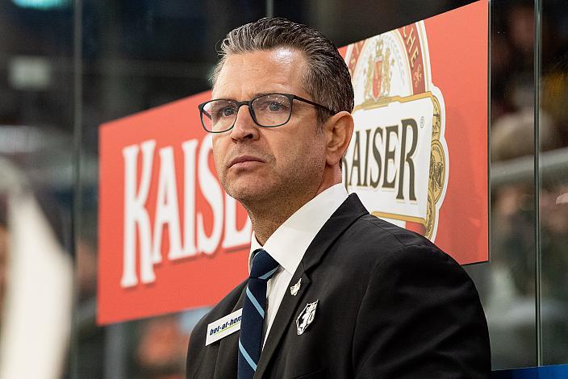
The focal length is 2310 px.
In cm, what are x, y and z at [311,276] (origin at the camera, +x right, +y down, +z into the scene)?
(5, 18, 469)

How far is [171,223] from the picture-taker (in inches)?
326

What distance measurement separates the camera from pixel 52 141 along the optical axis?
9.16m

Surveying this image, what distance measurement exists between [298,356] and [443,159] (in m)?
1.22

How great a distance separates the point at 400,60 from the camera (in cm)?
593

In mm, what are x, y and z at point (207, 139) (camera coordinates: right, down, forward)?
(-257, -170, 7805)

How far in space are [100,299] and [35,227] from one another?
1.44ft

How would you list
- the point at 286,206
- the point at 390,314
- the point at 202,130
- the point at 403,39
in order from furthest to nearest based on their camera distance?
the point at 202,130
the point at 403,39
the point at 286,206
the point at 390,314

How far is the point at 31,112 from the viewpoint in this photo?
916 cm

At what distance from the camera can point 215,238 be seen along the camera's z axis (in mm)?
7750

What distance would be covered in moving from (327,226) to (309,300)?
0.29m

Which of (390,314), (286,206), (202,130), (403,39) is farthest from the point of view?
(202,130)

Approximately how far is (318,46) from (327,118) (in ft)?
0.63

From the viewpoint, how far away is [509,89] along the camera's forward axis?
527 centimetres

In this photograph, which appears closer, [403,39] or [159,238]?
[403,39]

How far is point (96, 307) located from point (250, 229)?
178cm

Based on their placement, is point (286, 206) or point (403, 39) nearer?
point (286, 206)

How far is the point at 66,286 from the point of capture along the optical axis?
905 cm

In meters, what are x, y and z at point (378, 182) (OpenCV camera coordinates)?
(0.24, -0.02, 5.95)

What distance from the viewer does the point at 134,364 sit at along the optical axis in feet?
28.7

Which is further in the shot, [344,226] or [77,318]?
[77,318]

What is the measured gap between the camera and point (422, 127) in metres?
5.66

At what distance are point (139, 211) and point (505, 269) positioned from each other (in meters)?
3.54
